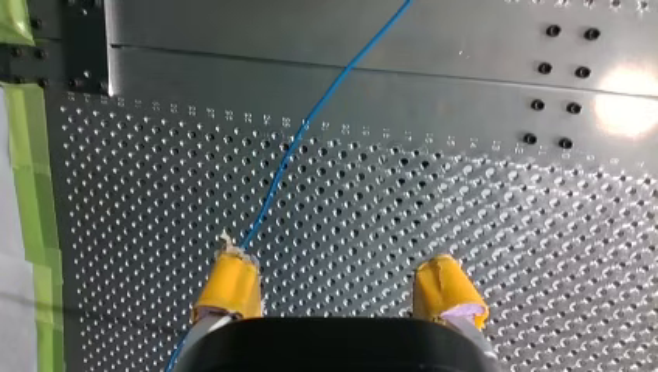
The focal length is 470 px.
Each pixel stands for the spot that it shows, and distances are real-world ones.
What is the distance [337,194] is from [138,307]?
0.288m

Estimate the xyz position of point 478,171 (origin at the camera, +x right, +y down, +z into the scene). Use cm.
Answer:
(13.8, -2.6, 43.6)

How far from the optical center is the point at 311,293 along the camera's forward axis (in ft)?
1.682

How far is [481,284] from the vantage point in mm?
468

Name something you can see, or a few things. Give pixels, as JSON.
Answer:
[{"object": "cable", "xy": [300, 134]}]

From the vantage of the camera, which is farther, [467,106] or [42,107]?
[42,107]

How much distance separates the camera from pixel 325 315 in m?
0.524

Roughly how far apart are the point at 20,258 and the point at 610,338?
67.2cm

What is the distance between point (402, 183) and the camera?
0.459 meters

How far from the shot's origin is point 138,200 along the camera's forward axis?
52.1 cm

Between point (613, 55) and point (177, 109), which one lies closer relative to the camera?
point (613, 55)

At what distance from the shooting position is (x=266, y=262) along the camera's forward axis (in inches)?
20.10

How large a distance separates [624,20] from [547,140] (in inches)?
4.30

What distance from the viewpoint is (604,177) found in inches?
16.32

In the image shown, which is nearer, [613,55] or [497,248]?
[613,55]

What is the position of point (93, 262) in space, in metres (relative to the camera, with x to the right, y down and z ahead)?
(-0.282, 0.076, 0.559)

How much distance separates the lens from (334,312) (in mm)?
512

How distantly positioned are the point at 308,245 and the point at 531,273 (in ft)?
0.732
